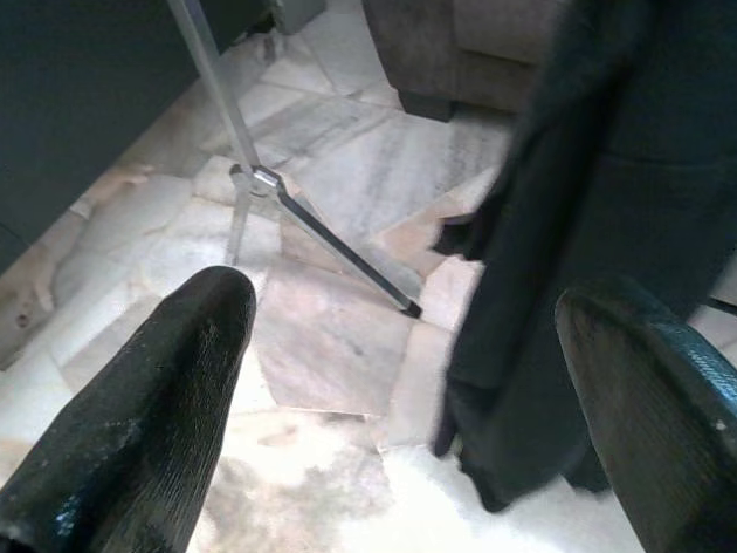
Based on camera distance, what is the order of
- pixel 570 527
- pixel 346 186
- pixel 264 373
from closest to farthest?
pixel 570 527 → pixel 264 373 → pixel 346 186

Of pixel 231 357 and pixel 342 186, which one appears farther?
pixel 342 186

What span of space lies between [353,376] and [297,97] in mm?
729

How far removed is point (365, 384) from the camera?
77.2cm

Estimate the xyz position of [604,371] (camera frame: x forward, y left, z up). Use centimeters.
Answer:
(8.2, -4.2, -1.7)

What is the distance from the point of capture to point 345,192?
981 mm

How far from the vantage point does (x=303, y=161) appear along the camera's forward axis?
1.046 m

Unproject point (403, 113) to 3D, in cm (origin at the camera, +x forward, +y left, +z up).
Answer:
(107.7, -8.0, 37.2)

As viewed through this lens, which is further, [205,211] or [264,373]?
[205,211]

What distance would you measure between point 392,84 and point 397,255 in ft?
1.245

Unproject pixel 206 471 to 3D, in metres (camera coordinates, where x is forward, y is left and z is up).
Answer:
(0.078, 0.027, -0.032)

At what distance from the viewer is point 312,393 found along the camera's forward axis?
0.775 m

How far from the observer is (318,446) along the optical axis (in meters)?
0.727

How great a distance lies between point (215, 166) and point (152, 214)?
0.175 meters

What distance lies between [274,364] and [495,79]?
647 millimetres

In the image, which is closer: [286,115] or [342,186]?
[342,186]

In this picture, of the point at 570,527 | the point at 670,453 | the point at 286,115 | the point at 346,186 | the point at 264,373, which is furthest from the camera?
the point at 286,115

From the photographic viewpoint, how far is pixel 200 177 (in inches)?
41.92

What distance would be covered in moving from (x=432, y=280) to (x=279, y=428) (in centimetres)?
36.3

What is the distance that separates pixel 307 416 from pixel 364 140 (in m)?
0.611

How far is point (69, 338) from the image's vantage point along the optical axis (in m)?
0.900

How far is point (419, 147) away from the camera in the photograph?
1.016 m

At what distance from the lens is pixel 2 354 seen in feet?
2.953
